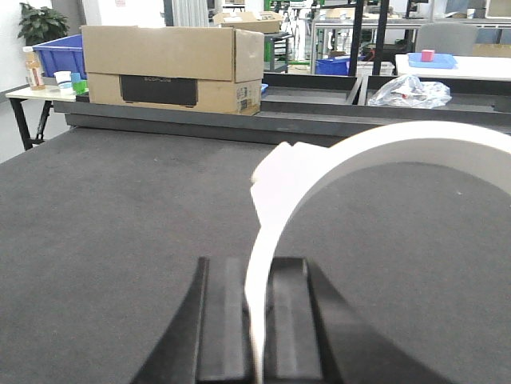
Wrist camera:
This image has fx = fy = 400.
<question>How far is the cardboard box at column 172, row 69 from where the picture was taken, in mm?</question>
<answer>1087 millimetres</answer>
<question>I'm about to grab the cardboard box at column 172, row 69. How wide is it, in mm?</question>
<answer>221 millimetres</answer>
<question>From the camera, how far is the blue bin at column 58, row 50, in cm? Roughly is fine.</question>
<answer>185 centimetres</answer>
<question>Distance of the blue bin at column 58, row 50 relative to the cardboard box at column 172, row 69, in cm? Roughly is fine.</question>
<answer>106 centimetres</answer>
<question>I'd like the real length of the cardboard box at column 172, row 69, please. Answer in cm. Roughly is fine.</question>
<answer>52 centimetres</answer>
